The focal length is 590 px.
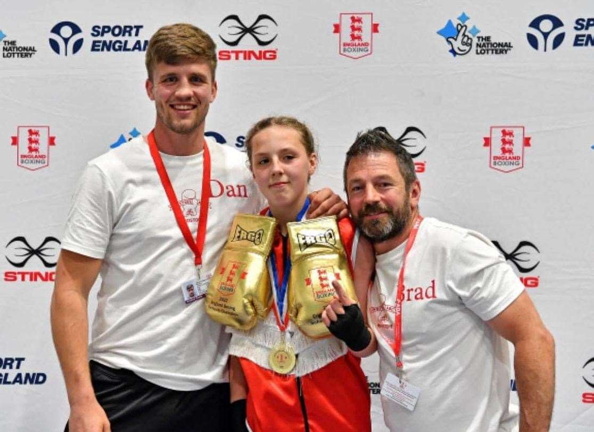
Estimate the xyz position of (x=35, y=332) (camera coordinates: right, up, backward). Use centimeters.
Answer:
(-122, -54, -277)

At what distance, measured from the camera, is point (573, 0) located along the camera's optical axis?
257 cm

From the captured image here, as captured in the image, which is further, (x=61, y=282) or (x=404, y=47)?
(x=404, y=47)

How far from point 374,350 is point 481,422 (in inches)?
15.2

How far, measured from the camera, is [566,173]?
2.59m

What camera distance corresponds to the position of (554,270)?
2.61m

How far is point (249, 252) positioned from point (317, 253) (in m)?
0.22

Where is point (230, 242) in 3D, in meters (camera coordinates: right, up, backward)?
(-0.22, -0.09, -1.97)

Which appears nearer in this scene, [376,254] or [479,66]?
[376,254]

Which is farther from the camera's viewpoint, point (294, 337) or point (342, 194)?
point (342, 194)

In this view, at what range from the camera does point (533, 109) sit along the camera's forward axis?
259 cm

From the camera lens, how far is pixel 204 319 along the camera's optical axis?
1.99m

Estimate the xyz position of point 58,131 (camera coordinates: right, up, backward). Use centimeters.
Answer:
(-109, 39, -271)

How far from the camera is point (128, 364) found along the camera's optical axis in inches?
76.8

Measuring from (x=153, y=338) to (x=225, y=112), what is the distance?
3.75 ft

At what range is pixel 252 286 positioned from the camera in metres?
1.85

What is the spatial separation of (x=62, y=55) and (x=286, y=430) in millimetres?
1943

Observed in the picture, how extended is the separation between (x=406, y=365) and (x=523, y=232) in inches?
43.0

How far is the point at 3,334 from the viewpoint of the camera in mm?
2762

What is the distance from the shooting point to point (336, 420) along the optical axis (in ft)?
6.05

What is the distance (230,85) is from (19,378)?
5.54 feet
